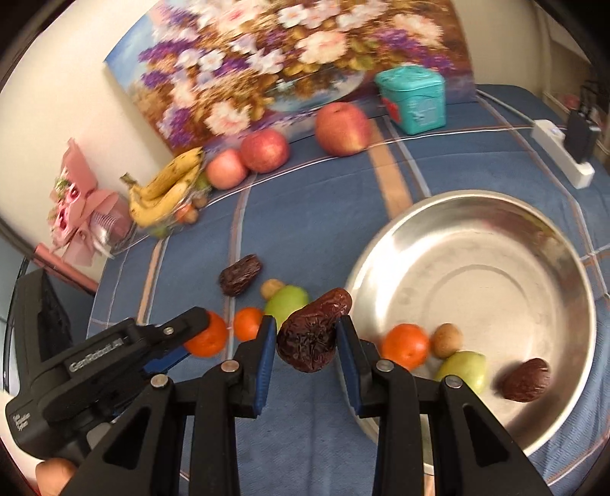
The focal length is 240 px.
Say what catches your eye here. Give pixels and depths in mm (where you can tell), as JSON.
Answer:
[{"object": "metal bowl", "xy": [572, 275]}, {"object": "date", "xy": [313, 336], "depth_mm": 116}]

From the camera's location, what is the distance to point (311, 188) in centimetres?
29.1

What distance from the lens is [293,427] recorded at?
6.79 inches

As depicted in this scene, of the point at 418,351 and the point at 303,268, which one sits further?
the point at 303,268

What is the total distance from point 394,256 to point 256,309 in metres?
0.141

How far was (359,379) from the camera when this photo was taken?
0.072 metres

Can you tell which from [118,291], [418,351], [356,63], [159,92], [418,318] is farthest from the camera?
[118,291]

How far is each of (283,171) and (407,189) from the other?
0.193 meters

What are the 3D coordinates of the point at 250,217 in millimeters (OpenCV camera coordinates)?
(-75, -62, 317)

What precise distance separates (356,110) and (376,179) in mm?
103

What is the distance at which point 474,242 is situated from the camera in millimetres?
177

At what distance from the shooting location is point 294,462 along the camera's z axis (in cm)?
15.3

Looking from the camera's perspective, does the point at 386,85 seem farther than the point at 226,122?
No

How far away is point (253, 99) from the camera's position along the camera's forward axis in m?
0.312

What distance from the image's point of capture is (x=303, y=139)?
37.0 centimetres

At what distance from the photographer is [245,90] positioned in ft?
0.984

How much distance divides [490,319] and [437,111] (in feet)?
0.887

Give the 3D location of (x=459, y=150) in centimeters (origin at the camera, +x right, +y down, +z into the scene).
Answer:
(19.4, -13.9, 22.1)
